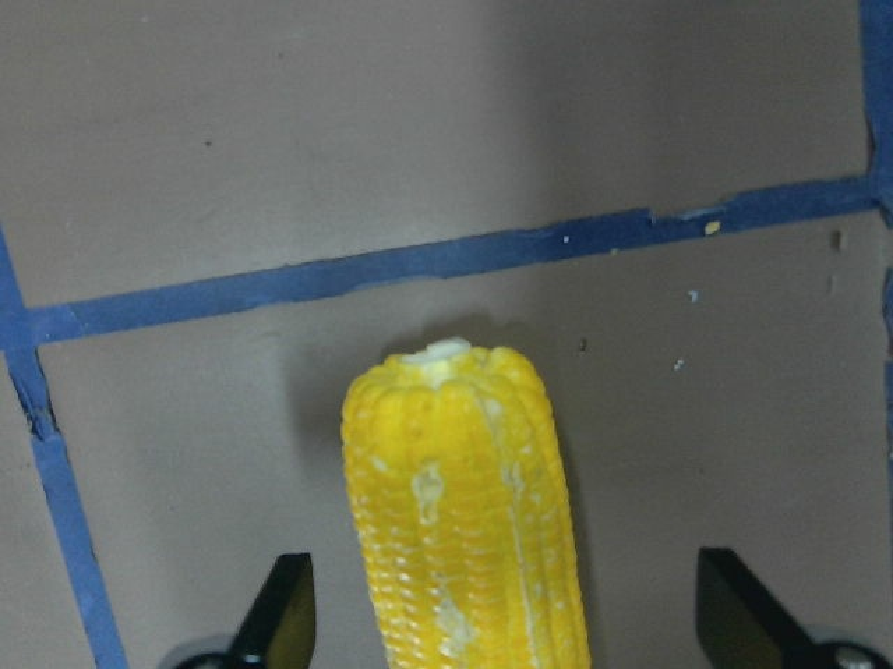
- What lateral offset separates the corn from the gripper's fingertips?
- left: 0.4 inches
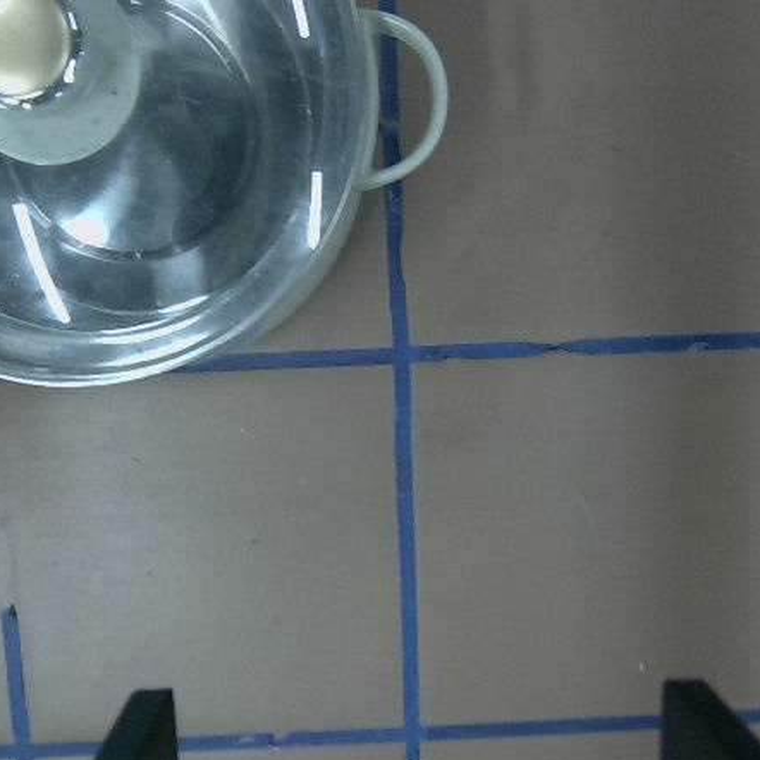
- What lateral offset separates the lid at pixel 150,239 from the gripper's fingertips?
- left: 4.7 inches
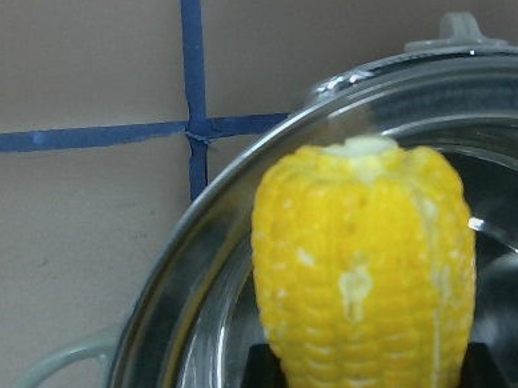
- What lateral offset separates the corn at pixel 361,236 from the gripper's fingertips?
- left: 0.1 inches
